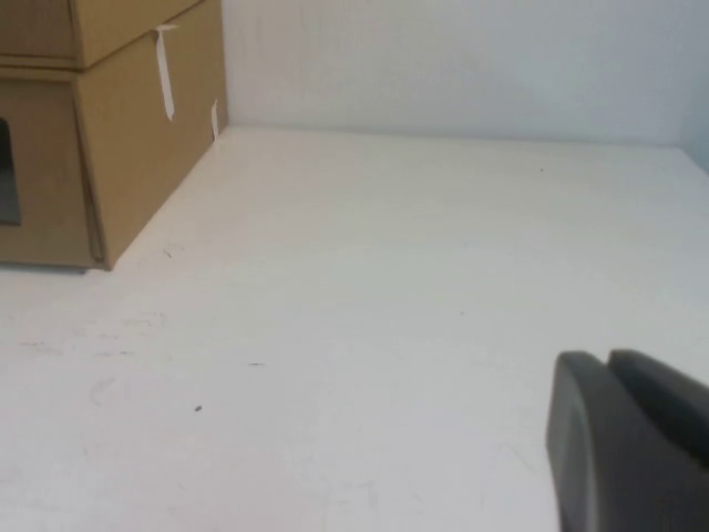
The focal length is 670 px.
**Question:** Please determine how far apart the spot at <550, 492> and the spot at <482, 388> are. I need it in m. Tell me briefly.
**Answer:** It's about 0.081 meters.

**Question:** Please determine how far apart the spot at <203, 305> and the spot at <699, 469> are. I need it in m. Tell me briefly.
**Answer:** It's about 0.425 meters.

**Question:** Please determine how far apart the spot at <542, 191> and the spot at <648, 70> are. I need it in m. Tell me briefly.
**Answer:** It's about 0.217 meters.

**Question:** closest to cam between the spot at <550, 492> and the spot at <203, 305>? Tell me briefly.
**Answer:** The spot at <550, 492> is in front.

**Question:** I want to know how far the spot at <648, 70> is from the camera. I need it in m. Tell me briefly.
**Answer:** About 0.759 meters.

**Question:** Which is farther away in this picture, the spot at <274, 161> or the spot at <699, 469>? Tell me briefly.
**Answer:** The spot at <274, 161> is more distant.

